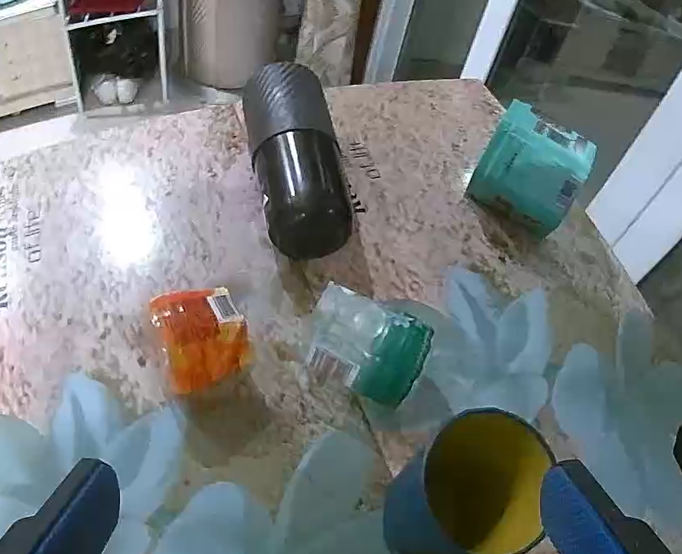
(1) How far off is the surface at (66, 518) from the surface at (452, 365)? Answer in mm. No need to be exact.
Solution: roughly 329 mm
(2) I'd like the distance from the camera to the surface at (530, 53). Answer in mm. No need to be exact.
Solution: roughly 1927 mm
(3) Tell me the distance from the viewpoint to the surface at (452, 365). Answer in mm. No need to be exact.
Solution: roughly 378 mm
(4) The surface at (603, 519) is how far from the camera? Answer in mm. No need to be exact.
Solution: roughly 82 mm
